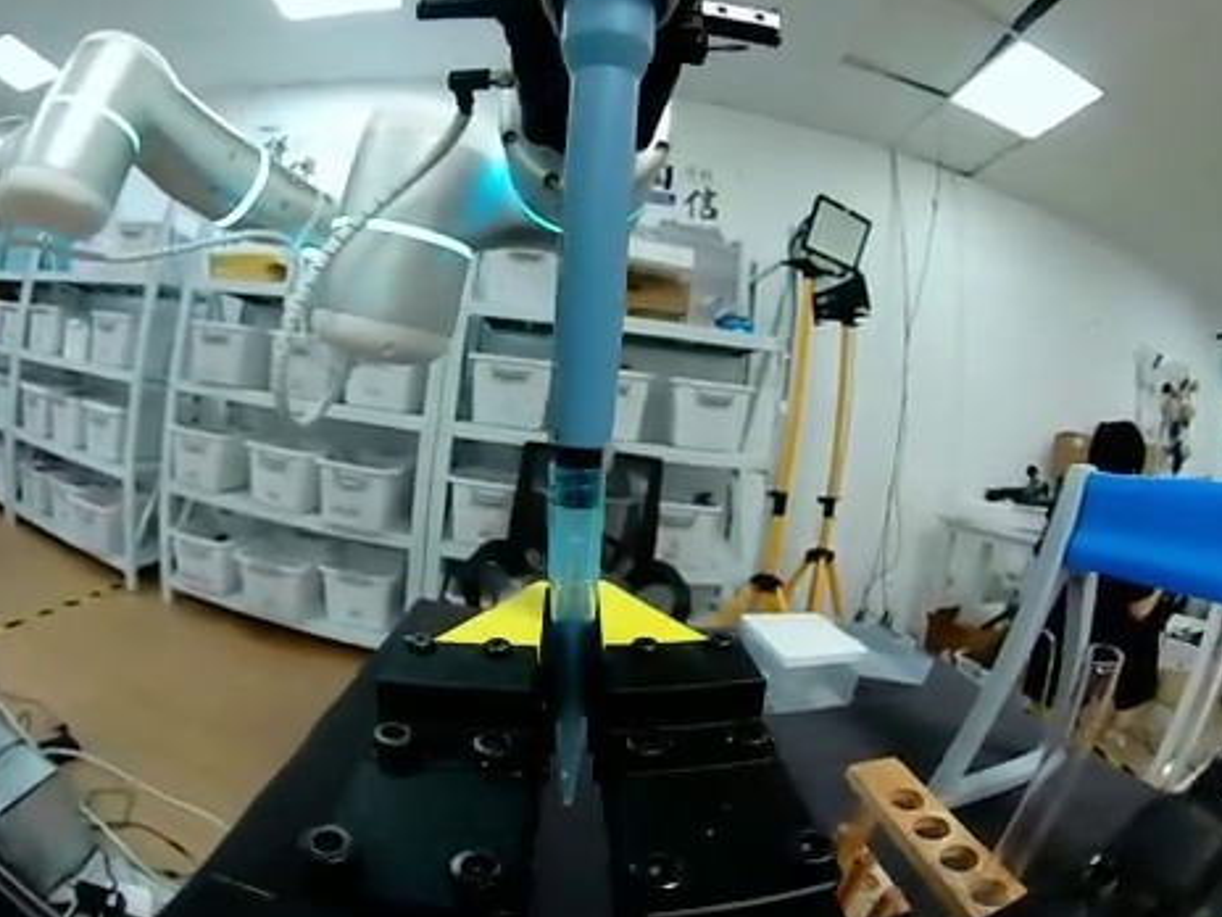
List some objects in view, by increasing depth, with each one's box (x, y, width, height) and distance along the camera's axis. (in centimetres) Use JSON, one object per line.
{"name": "black office chair", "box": [456, 443, 237, 179], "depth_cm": 149.3}
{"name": "white storage bin", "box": [237, 540, 84, 85], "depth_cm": 174.0}
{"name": "white storage bin", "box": [171, 527, 69, 69], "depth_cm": 175.1}
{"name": "white storage bin", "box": [319, 456, 92, 76], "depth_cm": 175.8}
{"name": "white storage bin", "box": [248, 440, 73, 74], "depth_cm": 178.9}
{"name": "white storage bin", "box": [171, 424, 77, 69], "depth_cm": 179.2}
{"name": "white storage bin", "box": [187, 321, 84, 66], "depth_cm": 179.5}
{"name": "white storage bin", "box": [82, 398, 47, 66], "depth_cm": 179.7}
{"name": "white storage bin", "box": [448, 472, 66, 73], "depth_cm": 180.0}
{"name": "white storage bin", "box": [656, 501, 71, 79], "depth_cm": 180.1}
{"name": "white storage bin", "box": [321, 551, 85, 81], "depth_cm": 182.1}
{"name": "white storage bin", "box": [469, 353, 81, 77], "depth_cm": 183.7}
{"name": "white storage bin", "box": [672, 379, 81, 74], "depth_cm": 184.5}
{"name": "white storage bin", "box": [345, 364, 82, 50], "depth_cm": 184.8}
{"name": "white storage bin", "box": [614, 369, 39, 74], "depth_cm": 185.3}
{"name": "white storage bin", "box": [479, 250, 77, 69], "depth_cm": 187.7}

